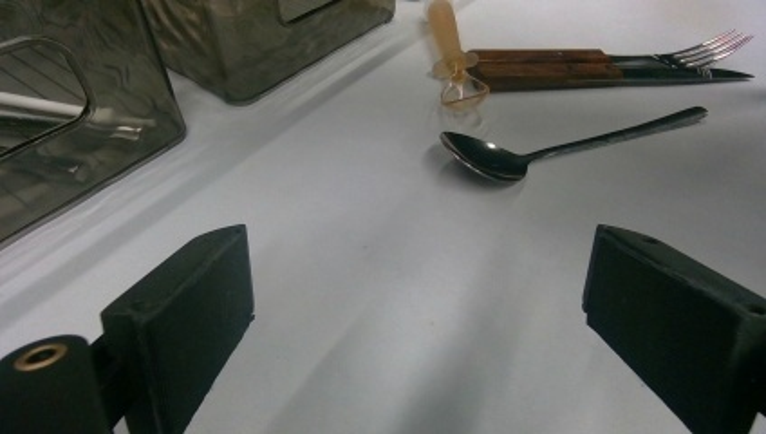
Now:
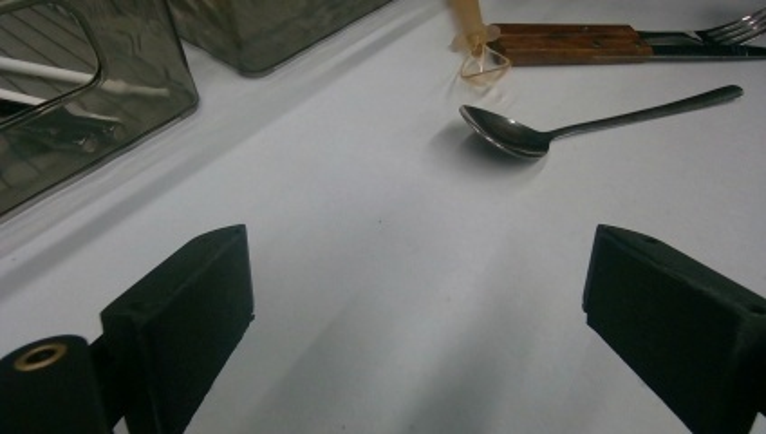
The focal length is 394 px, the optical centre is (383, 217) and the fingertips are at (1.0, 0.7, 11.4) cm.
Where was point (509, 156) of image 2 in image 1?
[487, 180]
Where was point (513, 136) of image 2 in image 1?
[492, 160]
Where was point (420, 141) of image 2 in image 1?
[402, 166]
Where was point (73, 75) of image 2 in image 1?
[62, 107]
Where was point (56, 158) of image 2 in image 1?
[44, 191]
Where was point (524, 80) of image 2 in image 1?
[502, 105]
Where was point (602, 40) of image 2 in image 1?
[575, 65]
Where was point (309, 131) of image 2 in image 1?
[295, 158]
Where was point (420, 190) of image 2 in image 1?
[403, 214]
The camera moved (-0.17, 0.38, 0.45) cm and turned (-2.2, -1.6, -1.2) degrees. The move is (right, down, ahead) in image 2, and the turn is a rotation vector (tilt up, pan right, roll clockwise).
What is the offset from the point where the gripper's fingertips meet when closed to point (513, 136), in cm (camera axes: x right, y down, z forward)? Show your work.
In image 1: (492, 160)
Lens distortion: small
With the camera's turn undone = (492, 160) rotated by (2.2, 1.6, 1.2) degrees = (506, 146)
Parallax in y = 146 - 136 = 10 px
Pixels from centre = 146 - 217 = -71 px
Depth = (focal length * move down - pixels from centre * move ahead) / parallax = (394 * 0.38 - (-71) * 0.45) / 10 = (149.72 - (-31.95)) / 10 = 181.67 / 10 = 18.2 cm
Right of the camera = (x - centre x) * depth / focal length = (513 - 383) * 18.2 / 394 = 6.0 cm
Down from the camera = (y - centre y) * depth / focal length = (136 - 217) * 18.2 / 394 = -3.7 cm
Offset = (right, down, depth) - fingertips = (6.0, -3.7, 18.2) - (1.0, 0.7, 11.4) = (5.0, -4.4, 6.8) cm
Is that point where the fingertips would close? no
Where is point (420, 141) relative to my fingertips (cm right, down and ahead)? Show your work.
In image 1: (402, 166)
Lens distortion: small
With the camera's turn undone = (402, 166) rotated by (2.2, 1.6, 1.2) degrees = (414, 151)
Parallax in y = 151 - 141 = 10 px
Pixels from centre = 151 - 217 = -66 px
Depth = (focal length * move down - pixels from centre * move ahead) / parallax = (394 * 0.38 - (-66) * 0.45) / 10 = (149.72 - (-29.7)) / 10 = 179.42 / 10 = 17.9 cm
Right of the camera = (x - centre x) * depth / focal length = (420 - 383) * 17.9 / 394 = 1.7 cm
Down from the camera = (y - centre y) * depth / focal length = (141 - 217) * 17.9 / 394 = -3.5 cm
Offset = (right, down, depth) - fingertips = (1.7, -3.5, 17.9) - (1.0, 0.7, 11.4) = (0.7, -4.2, 6.5) cm
Is that point where the fingertips would close? no
